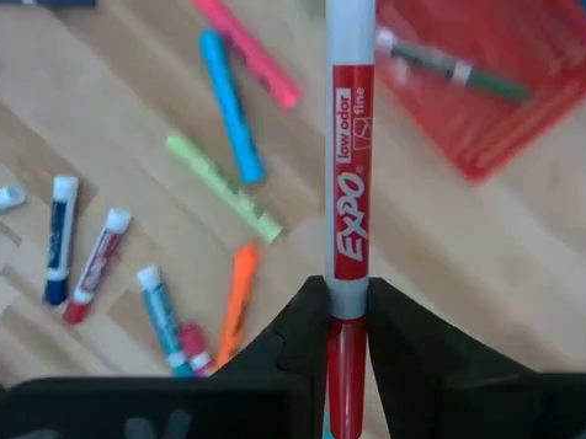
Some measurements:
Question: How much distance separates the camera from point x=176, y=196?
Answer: 347 millimetres

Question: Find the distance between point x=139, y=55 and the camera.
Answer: 330 millimetres

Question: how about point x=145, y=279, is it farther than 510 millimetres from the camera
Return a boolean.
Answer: false

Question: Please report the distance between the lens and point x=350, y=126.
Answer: 83 millimetres

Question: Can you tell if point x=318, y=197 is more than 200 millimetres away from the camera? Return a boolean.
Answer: true

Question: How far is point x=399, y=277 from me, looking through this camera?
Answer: 333 millimetres

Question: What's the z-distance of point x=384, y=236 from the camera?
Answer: 328 millimetres

